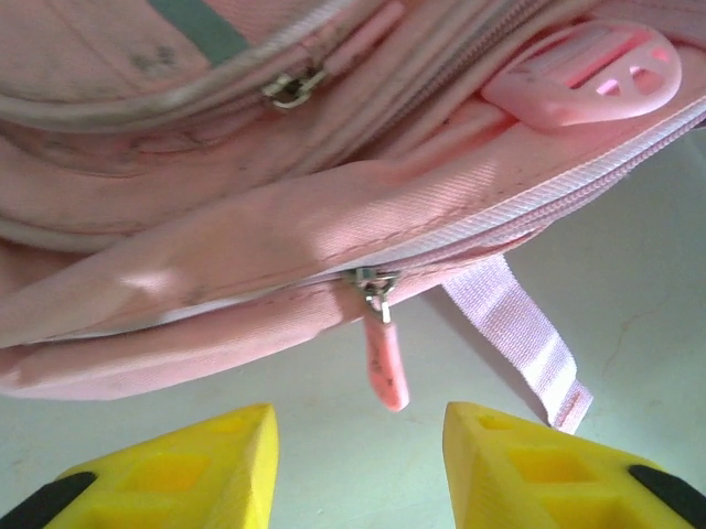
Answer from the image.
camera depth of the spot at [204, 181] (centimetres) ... 11.9
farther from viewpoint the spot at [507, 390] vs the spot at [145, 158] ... spot at [507, 390]
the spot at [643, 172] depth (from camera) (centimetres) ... 23.4
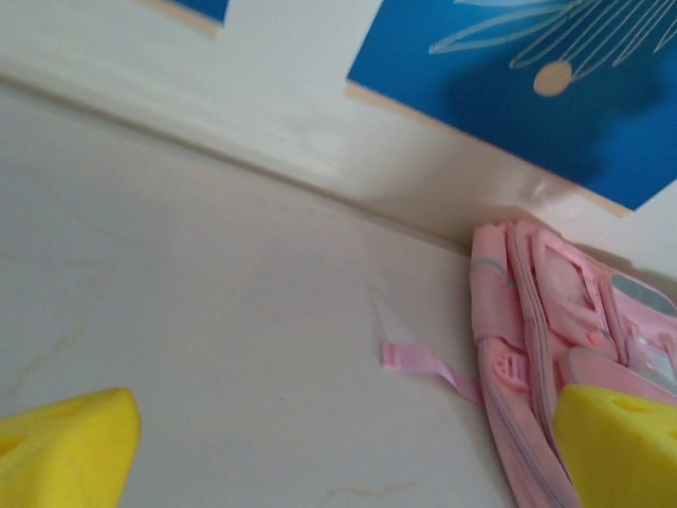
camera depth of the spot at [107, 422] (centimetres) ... 8.3
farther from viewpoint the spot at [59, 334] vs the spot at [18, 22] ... spot at [18, 22]
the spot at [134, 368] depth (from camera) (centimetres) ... 28.4
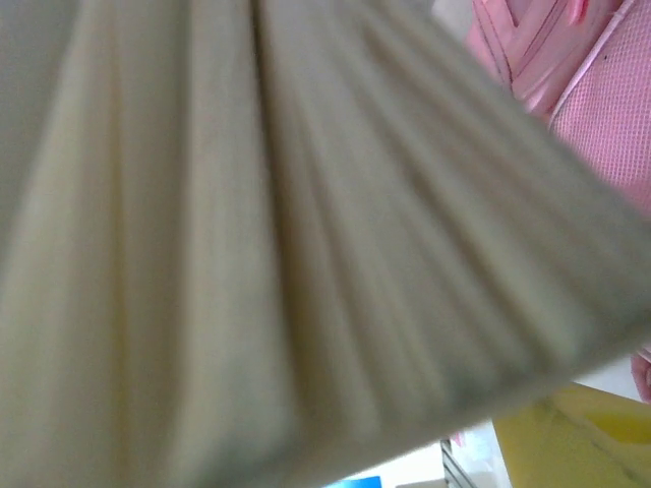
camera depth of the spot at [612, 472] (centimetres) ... 5.6
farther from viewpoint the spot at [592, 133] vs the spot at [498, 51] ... spot at [498, 51]
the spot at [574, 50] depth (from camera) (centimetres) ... 20.2
